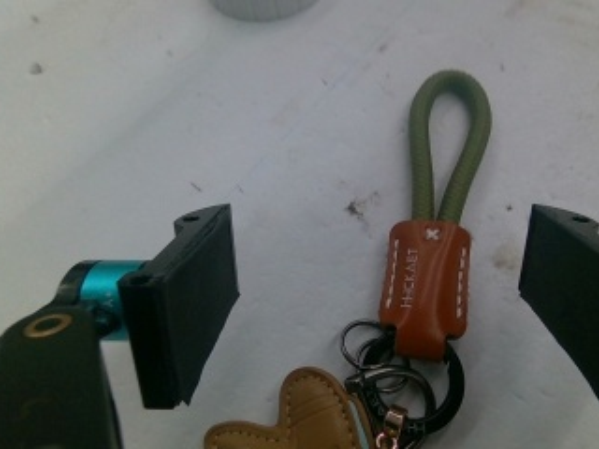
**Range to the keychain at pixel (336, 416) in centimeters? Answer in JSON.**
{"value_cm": 10.3}

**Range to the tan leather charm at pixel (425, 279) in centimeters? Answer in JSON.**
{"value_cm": 11.4}

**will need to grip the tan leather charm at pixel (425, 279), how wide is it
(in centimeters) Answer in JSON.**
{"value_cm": 2.4}

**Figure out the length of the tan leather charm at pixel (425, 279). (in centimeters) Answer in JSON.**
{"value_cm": 3.9}

